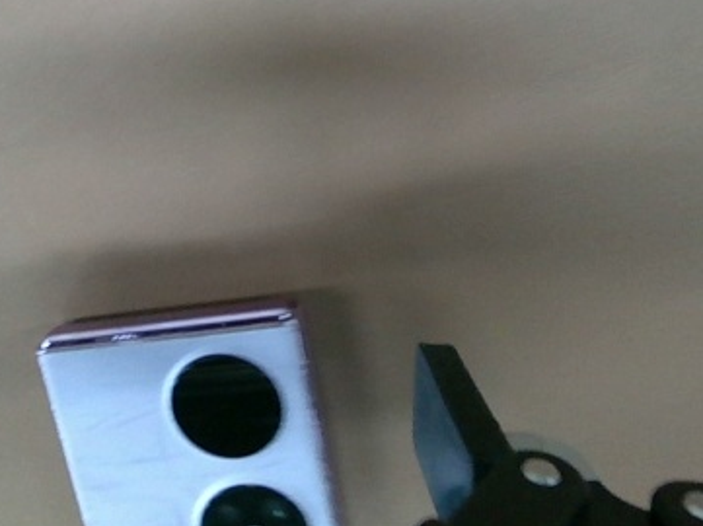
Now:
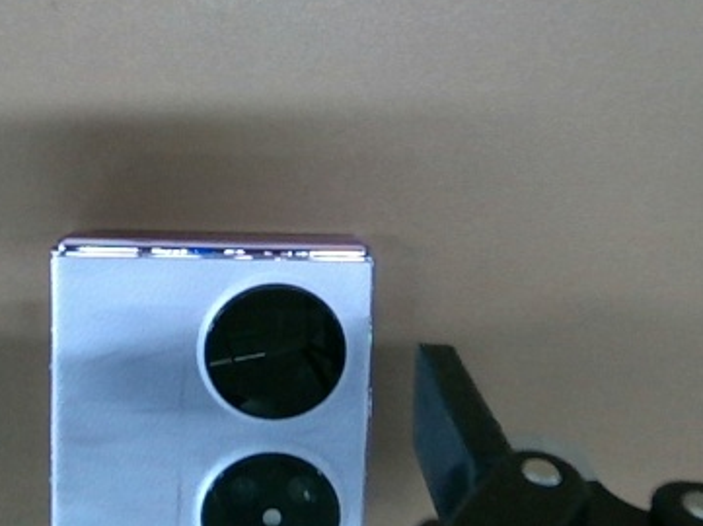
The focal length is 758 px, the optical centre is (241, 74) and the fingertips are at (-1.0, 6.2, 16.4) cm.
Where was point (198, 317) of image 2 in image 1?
[161, 386]
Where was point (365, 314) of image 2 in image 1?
[295, 370]
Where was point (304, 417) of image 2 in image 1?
[264, 454]
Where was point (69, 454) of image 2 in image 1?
[88, 499]
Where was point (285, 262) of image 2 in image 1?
[220, 336]
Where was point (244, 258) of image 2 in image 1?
[187, 336]
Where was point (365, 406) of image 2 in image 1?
[312, 441]
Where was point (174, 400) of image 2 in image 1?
[157, 451]
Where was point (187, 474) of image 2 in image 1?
[181, 506]
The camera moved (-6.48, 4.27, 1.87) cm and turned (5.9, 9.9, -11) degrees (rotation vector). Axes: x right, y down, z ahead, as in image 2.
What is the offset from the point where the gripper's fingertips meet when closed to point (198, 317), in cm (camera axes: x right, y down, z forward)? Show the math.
Same point in image 1: (161, 386)
Lens distortion: small
Corrected for the turn = (161, 386) rotated by (-5.9, -9.9, 11) degrees = (-55, 460)
Shift in x = -55 - 198 = -253 px
Pixels from centre = -55 - 241 = -296 px
Depth = (focal length * move right - pixels from centre * move ahead) / shift = (758 * (-6.48) - (-296) * 1.87) / (-253) = (-4911.84 - (-553.52)) / (-253) = -4358.32 / (-253) = 17.2 cm
Right of the camera = (x - centre x) * depth / focal length = (198 - 241) * 17.2 / 758 = -1.0 cm
Down from the camera = (y - centre y) * depth / focal length = (317 - 74) * 17.2 / 758 = 5.5 cm
Offset = (right, down, depth) - fingertips = (-1.0, 5.5, 17.2) - (-1.0, 6.2, 16.4) = (0.0, -0.7, 0.8) cm
Between the fingers? maybe
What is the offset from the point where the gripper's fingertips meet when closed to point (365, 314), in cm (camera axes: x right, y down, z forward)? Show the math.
Same point in image 1: (295, 370)
Lens distortion: small
Corrected for the turn = (295, 370) rotated by (-5.9, -9.9, 11) degrees = (95, 459)
Shift in x = 95 - 365 = -270 px
Pixels from centre = 95 - 241 = -146 px
Depth = (focal length * move right - pixels from centre * move ahead) / shift = (758 * (-6.48) - (-146) * 1.87) / (-270) = (-4911.84 - (-273.02)) / (-270) = -4638.82 / (-270) = 17.2 cm
Right of the camera = (x - centre x) * depth / focal length = (365 - 241) * 17.2 / 758 = 2.8 cm
Down from the camera = (y - centre y) * depth / focal length = (314 - 74) * 17.2 / 758 = 5.4 cm
Offset = (right, down, depth) - fingertips = (2.8, 5.4, 17.2) - (-1.0, 6.2, 16.4) = (3.8, -0.8, 0.8) cm
Between the fingers? maybe
